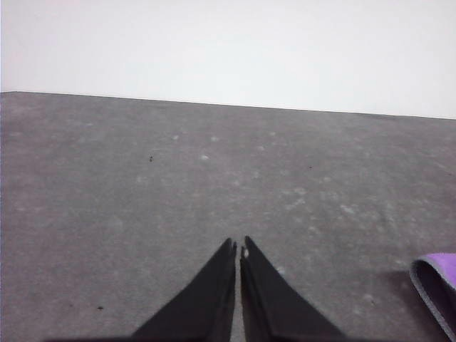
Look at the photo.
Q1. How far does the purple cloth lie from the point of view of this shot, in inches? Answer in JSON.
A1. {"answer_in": 10.6}

